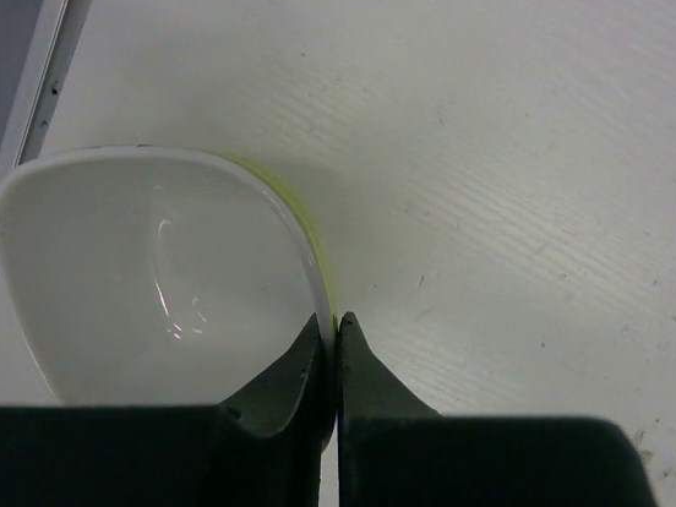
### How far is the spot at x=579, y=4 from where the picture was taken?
About 7 inches

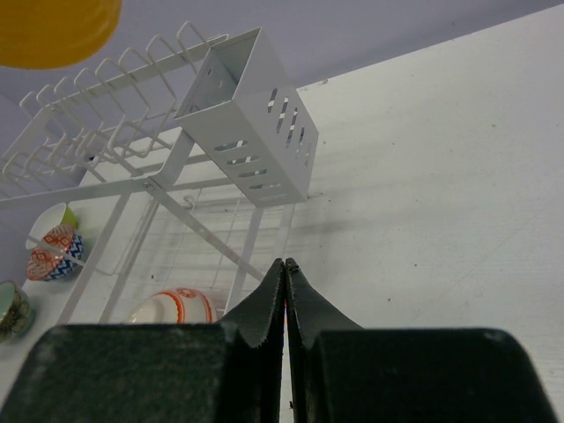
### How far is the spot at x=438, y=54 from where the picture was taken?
About 21 inches

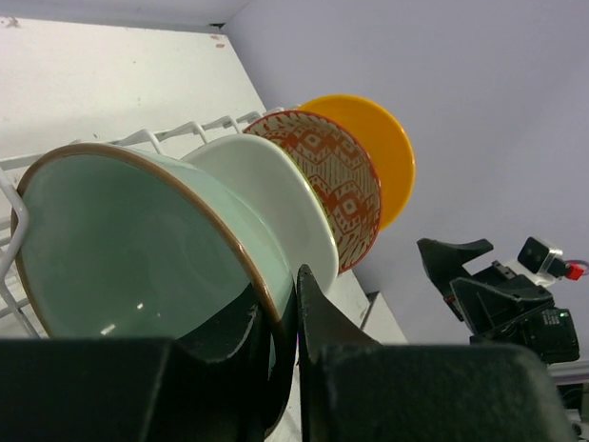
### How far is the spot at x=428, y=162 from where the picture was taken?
About 31 inches

